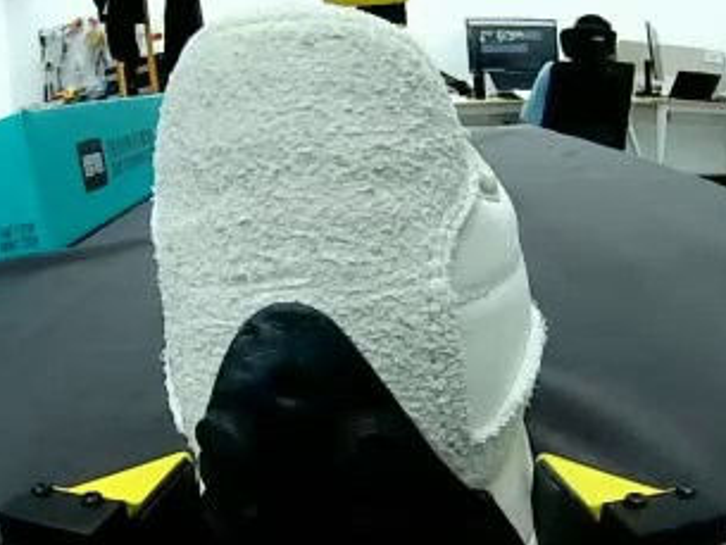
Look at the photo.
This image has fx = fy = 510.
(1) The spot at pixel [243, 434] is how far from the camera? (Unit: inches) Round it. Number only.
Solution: 3
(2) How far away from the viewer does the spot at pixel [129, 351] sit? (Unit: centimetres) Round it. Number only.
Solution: 22
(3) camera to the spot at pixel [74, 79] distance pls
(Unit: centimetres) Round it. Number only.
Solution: 301
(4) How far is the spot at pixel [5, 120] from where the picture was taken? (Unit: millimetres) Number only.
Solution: 359
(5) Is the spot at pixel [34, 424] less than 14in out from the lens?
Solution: Yes
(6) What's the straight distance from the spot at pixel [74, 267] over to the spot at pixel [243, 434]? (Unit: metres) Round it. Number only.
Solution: 0.36
